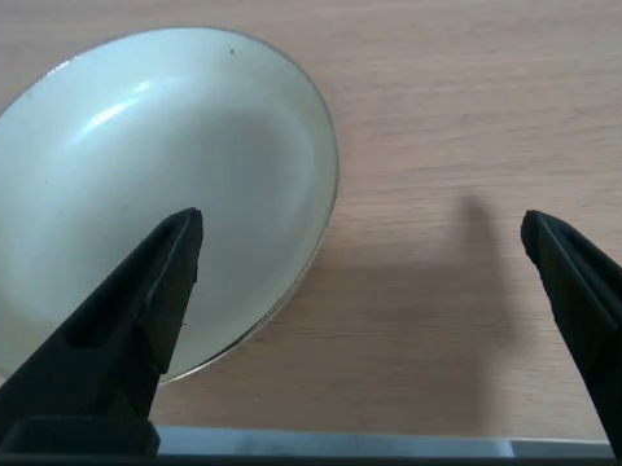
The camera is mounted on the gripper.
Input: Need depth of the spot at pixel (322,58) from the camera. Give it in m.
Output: 0.204
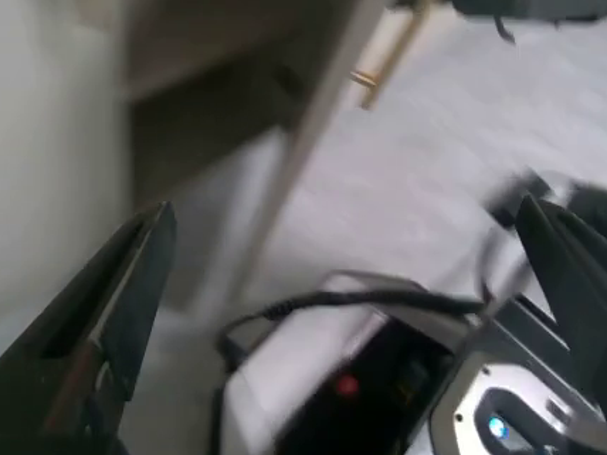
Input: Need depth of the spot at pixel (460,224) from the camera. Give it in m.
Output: 1.125
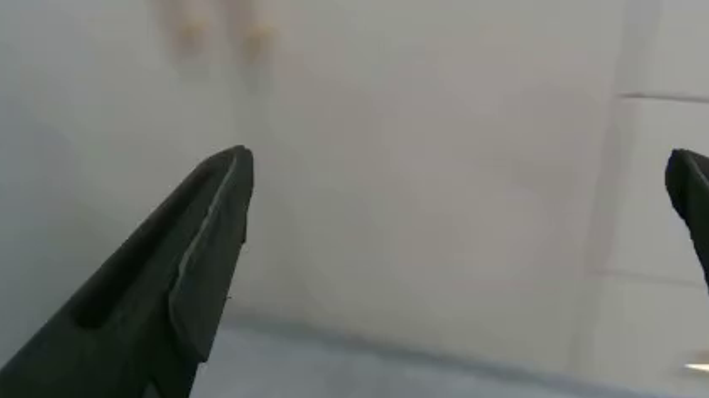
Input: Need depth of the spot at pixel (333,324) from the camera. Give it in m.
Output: 0.918
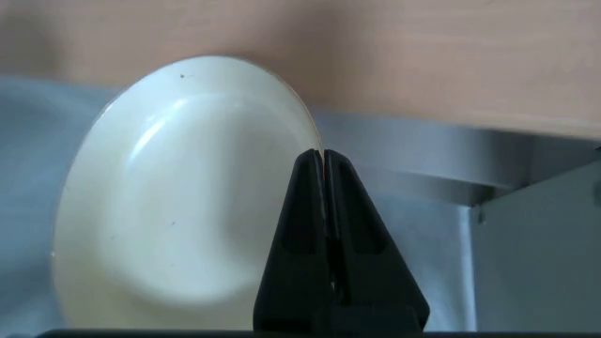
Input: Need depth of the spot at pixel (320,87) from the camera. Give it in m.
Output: 0.191
